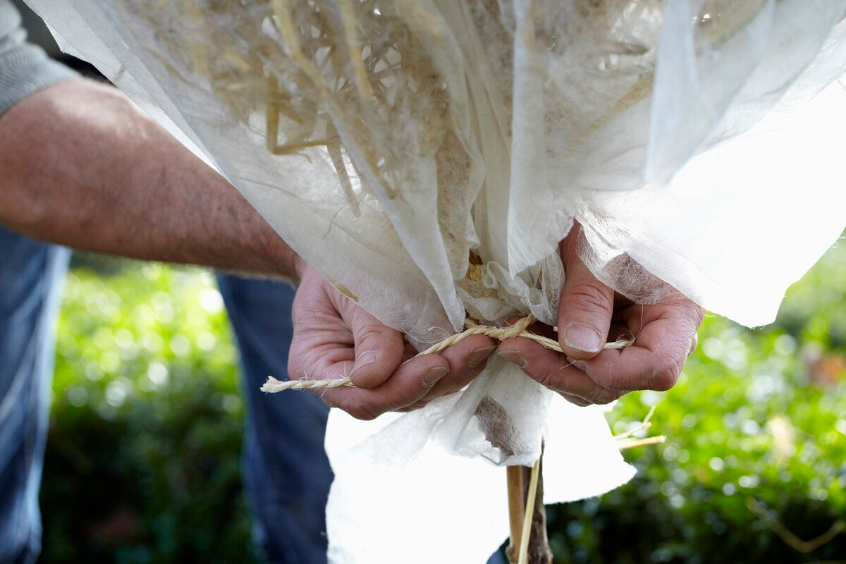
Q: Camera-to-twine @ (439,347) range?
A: 548 mm
